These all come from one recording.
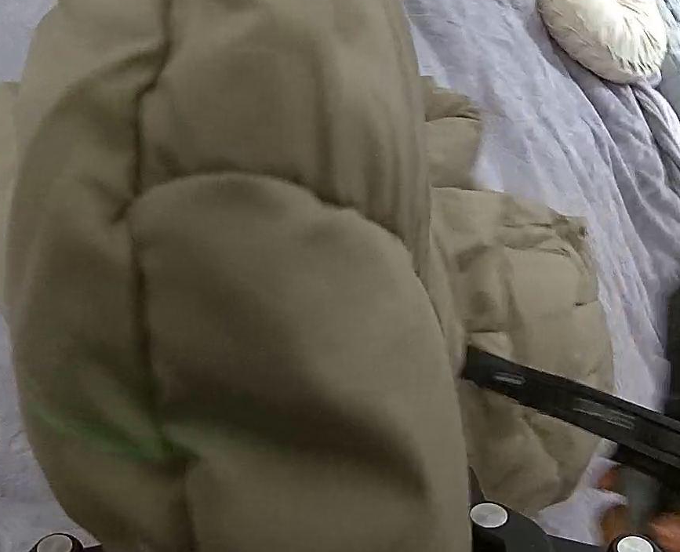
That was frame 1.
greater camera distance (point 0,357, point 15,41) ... Point 15,41
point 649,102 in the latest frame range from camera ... 86.3 cm
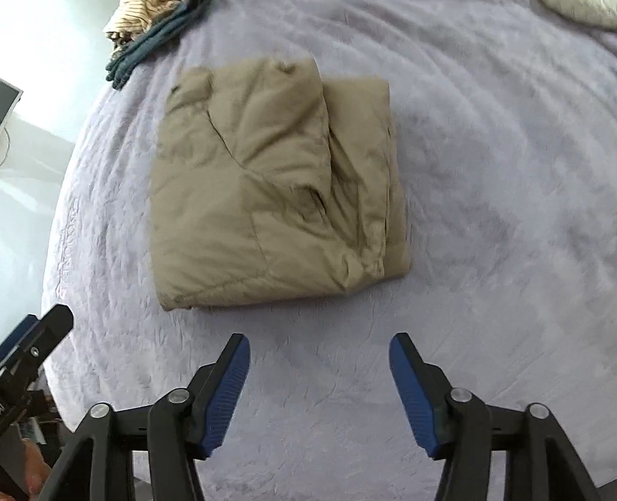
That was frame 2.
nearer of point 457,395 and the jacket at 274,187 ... Point 457,395
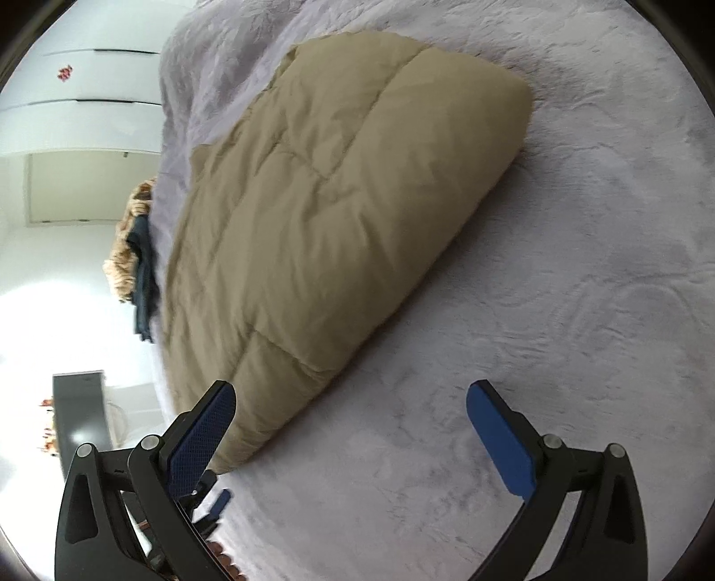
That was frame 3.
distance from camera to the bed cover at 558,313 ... 9.4 cm
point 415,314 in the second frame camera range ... 28.3 cm
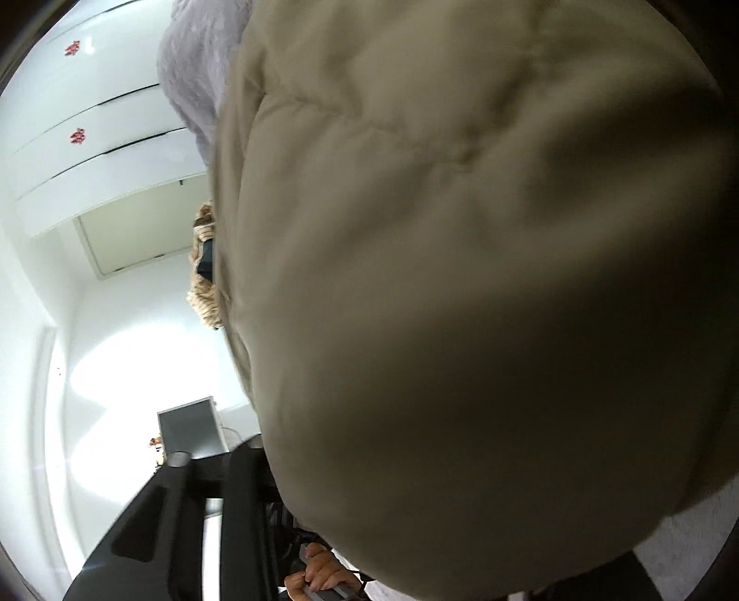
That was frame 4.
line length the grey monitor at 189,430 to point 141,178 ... 186.6 cm
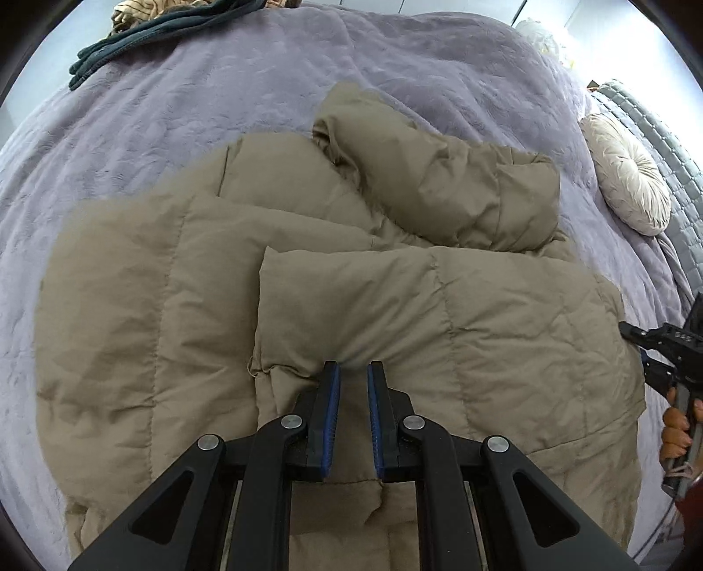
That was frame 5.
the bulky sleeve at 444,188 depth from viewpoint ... 16.5 cm
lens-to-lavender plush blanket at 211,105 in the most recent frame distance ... 20.7 cm
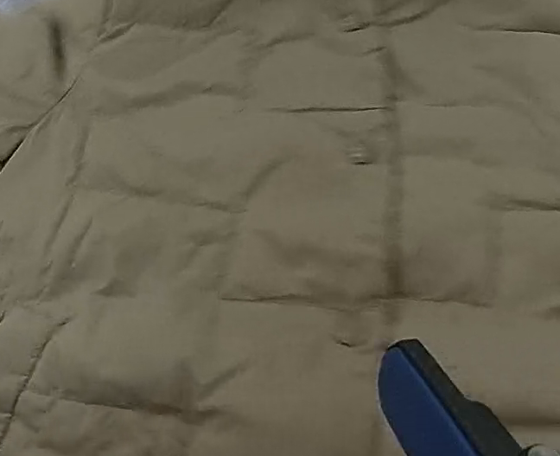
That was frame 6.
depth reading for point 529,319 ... 26.3 cm
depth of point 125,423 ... 25.1 cm
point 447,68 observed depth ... 33.3 cm
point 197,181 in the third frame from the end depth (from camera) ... 214.2 cm
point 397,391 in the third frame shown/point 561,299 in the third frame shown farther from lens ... Point 397,391 in the third frame shown
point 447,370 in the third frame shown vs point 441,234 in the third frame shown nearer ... Point 441,234 in the third frame shown
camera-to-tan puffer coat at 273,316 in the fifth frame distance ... 10.9 cm
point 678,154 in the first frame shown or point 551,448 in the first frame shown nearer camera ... Point 551,448 in the first frame shown
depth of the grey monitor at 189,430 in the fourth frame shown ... 154.7 cm
